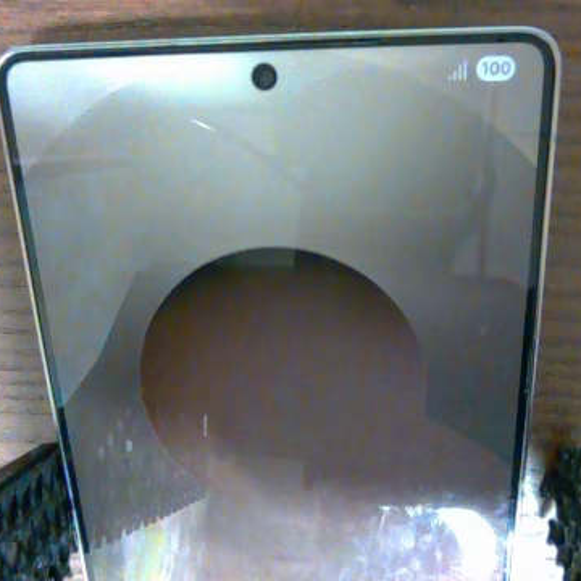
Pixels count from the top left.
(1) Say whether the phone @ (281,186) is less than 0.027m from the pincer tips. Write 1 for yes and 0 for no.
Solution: 0
